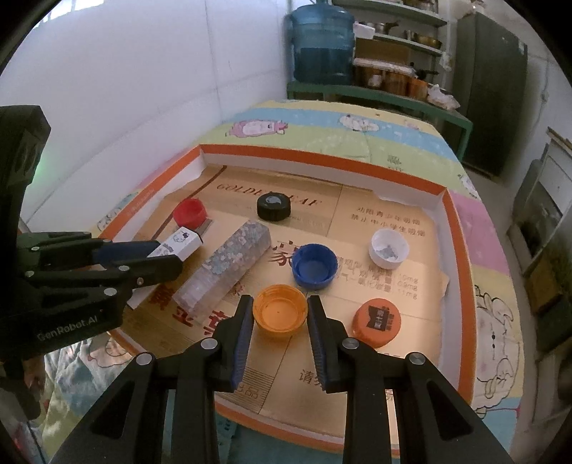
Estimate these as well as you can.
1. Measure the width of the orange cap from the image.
about 3.0 centimetres
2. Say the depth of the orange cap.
about 12.0 centimetres
